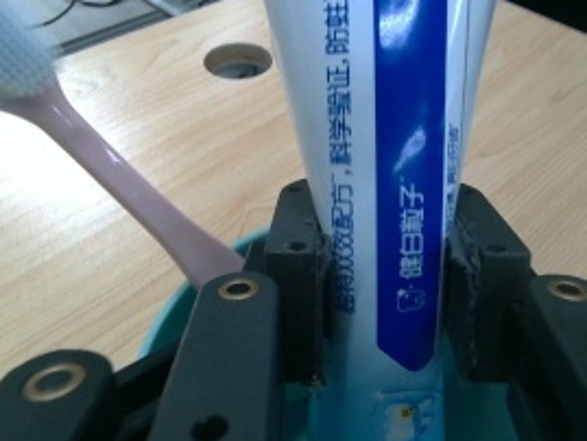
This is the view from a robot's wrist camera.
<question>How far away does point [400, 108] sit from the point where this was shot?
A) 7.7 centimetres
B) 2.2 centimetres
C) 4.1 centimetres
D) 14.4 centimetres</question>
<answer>A</answer>
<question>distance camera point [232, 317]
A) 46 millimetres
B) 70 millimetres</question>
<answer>B</answer>
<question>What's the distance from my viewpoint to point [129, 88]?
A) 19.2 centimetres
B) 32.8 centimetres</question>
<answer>B</answer>
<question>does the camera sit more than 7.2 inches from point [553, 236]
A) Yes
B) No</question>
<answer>A</answer>
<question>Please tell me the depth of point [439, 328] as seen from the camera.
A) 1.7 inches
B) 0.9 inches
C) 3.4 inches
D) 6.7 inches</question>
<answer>C</answer>
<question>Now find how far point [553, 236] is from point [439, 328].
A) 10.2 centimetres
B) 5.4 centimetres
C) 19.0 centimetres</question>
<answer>C</answer>
